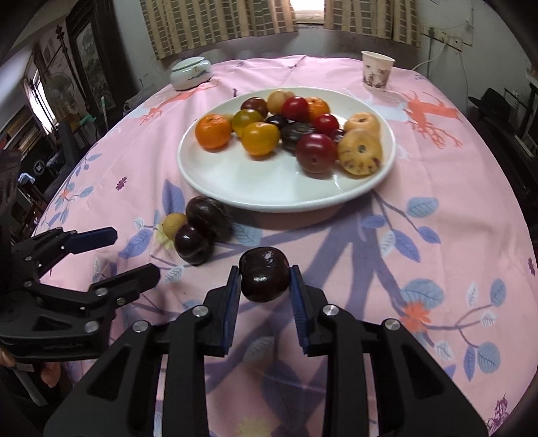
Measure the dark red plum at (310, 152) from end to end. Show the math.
Real size: about 4.0 cm
Endpoints: (295, 149), (337, 158)
Size in the image = sqrt((337 - 295)^2 + (158 - 149)^2) = 43 px
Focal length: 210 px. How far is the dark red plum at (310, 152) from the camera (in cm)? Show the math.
Depth = focal length * real size / size in the image = 210 * 4.0 / 43 = 19.5 cm
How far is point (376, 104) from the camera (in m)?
0.286
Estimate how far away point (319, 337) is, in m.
0.066
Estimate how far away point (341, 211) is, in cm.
17.8
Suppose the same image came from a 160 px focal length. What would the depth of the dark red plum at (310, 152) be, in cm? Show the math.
Depth = focal length * real size / size in the image = 160 * 4.0 / 43 = 14.9 cm
